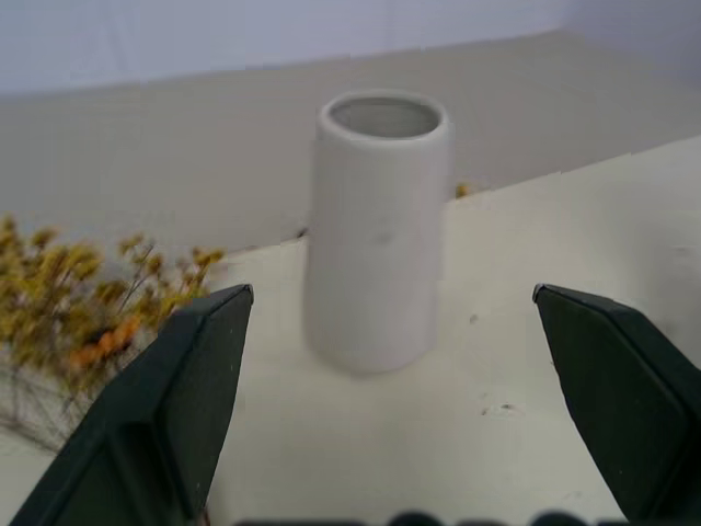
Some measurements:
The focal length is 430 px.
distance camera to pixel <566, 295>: 0.091 metres.
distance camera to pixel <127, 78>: 0.549 metres.
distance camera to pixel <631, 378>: 0.069 metres.
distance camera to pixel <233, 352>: 0.092 metres.
